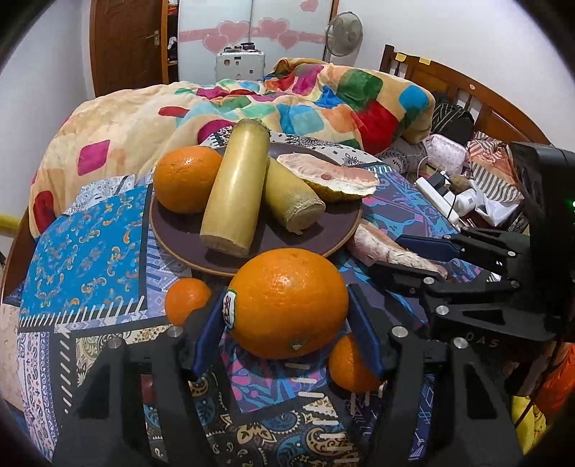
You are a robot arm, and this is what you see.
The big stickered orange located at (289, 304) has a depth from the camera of 8.5 cm.
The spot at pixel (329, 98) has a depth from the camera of 60.5 cm.
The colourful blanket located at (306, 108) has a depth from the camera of 52.3 cm.
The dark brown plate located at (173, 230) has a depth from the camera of 16.0 cm.
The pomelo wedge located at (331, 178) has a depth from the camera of 18.6 cm.
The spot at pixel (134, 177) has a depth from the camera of 32.3 cm.
